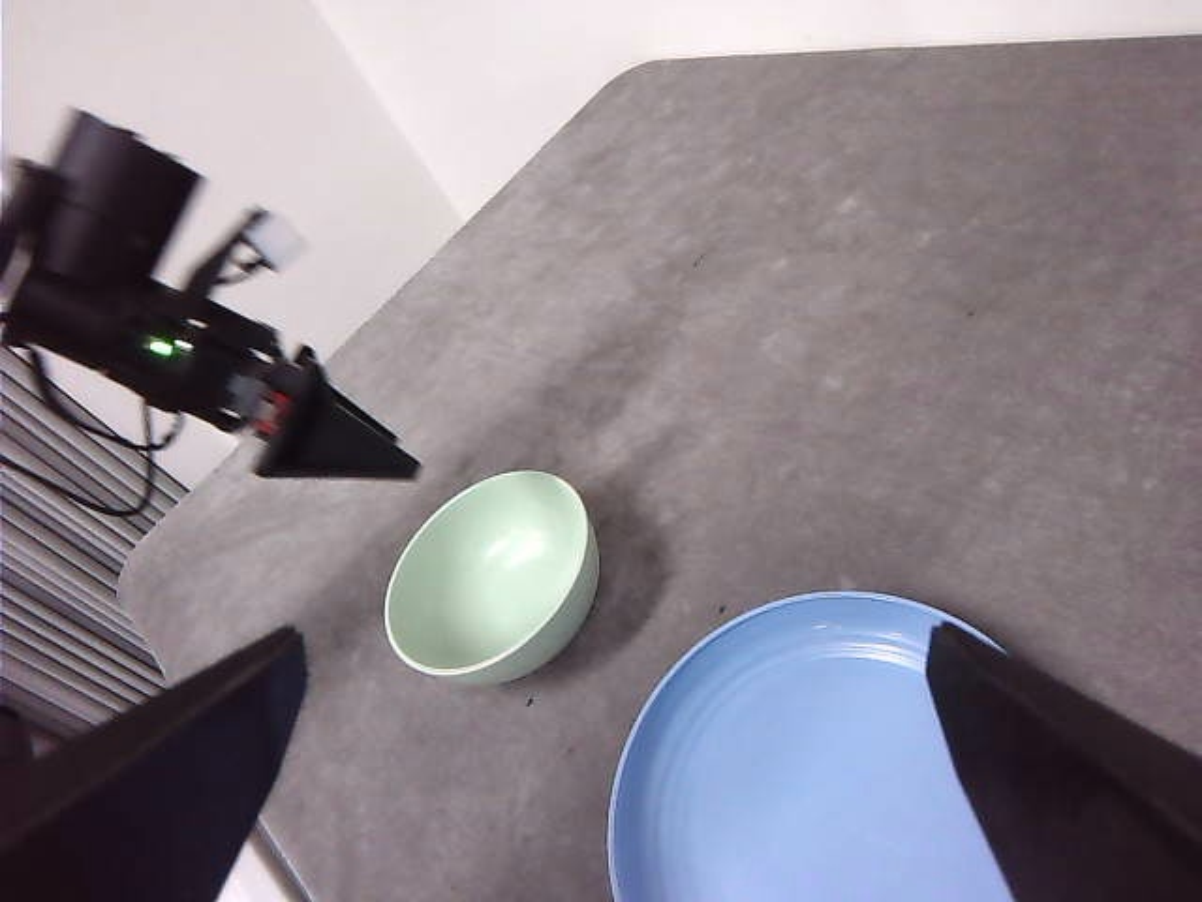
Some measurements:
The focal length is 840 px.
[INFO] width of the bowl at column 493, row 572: 5.3 inches
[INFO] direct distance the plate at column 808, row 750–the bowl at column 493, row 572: 9.6 inches
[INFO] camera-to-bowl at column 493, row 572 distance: 21.9 inches
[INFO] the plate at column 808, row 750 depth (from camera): 15.4 inches
